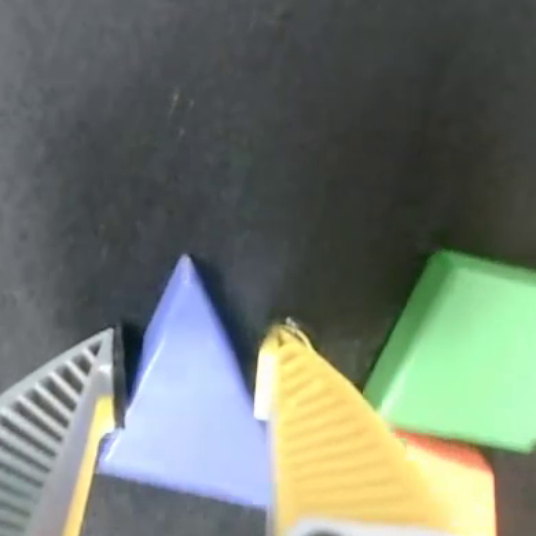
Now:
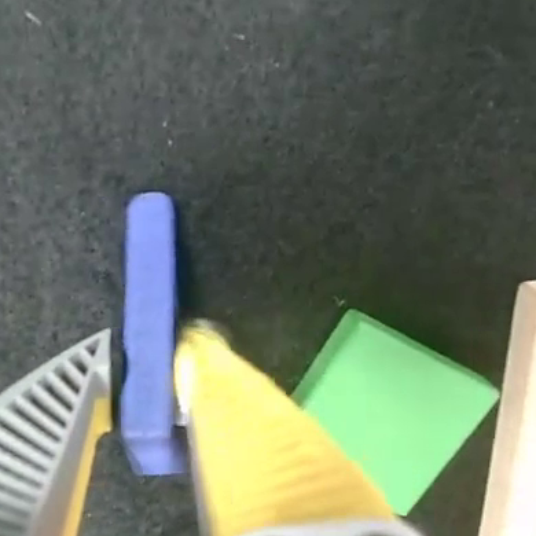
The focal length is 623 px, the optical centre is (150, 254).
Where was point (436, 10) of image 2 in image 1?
out of view
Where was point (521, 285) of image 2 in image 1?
out of view
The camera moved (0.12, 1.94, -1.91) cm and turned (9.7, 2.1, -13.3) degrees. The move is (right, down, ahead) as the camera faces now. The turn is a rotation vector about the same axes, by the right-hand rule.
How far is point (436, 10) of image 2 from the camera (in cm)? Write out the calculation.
Match in image 1: out of view, so can't triangulate
Depth ≈ 11.1 cm
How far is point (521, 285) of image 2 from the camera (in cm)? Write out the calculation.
Match in image 1: out of view, so can't triangulate
Depth ≈ 12.8 cm
